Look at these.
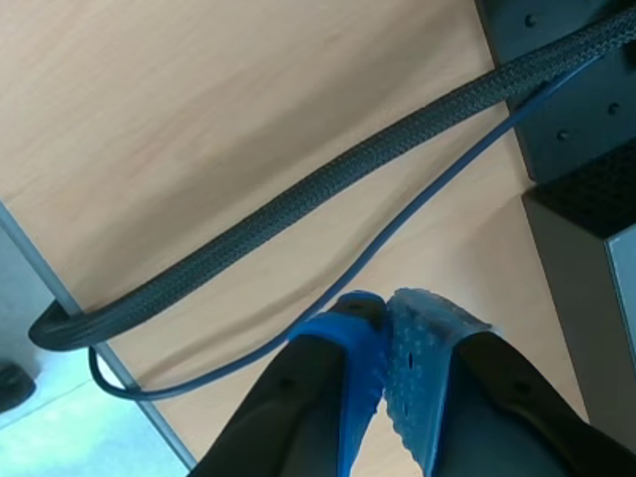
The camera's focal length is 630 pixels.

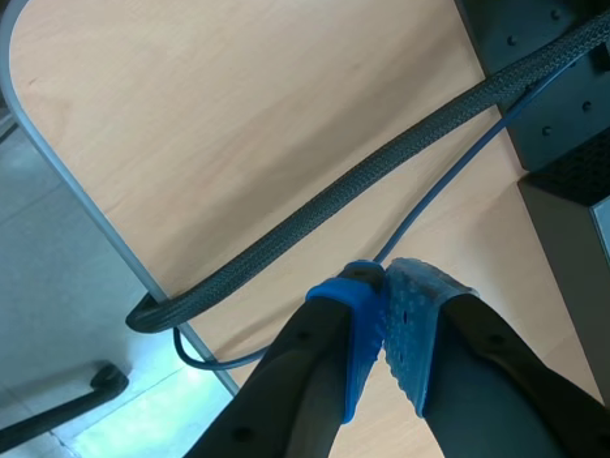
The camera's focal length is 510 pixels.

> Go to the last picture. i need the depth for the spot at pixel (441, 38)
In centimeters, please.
About 30.6 cm
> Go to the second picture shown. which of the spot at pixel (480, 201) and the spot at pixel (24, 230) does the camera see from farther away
The spot at pixel (24, 230)
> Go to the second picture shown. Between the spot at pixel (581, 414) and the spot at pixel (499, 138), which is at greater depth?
The spot at pixel (499, 138)
